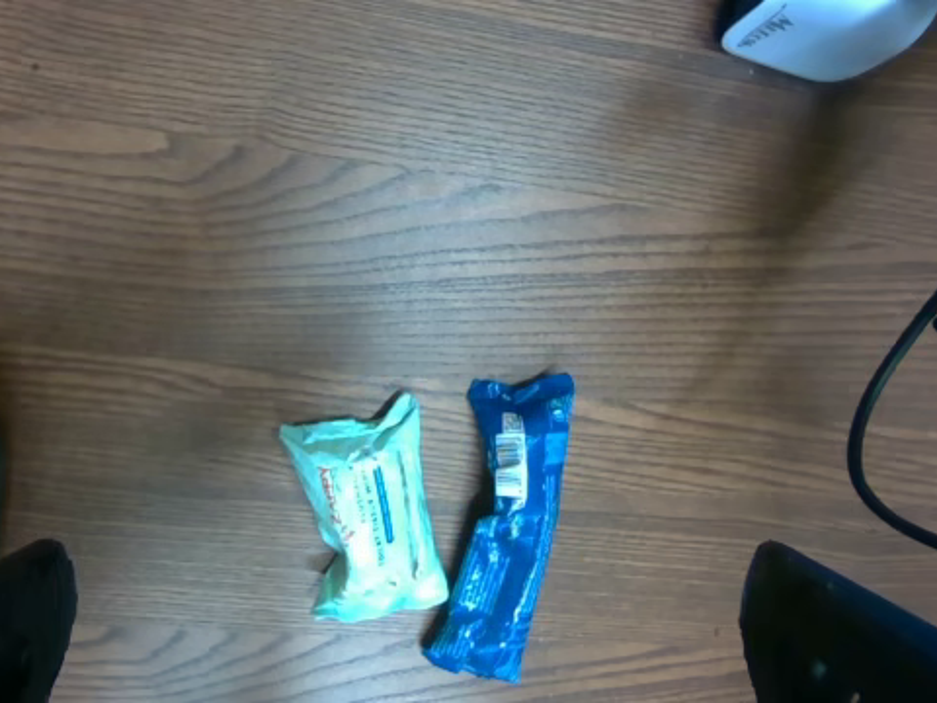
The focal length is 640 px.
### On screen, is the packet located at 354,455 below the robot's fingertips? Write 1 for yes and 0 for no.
0.

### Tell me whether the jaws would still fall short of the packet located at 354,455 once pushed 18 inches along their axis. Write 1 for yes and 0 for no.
0

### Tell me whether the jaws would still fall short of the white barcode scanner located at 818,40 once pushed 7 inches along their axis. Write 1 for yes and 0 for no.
1

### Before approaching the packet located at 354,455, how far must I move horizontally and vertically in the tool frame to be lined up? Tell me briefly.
The gripper should go 1.0 inches left and 5.2 inches down.

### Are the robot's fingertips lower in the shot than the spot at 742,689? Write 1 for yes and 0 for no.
0.

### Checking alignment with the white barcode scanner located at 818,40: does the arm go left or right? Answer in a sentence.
For alignment with the white barcode scanner located at 818,40, the direction of travel is right.

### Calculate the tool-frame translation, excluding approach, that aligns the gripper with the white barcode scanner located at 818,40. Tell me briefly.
It's 9.0 inches right and 3.0 inches up.

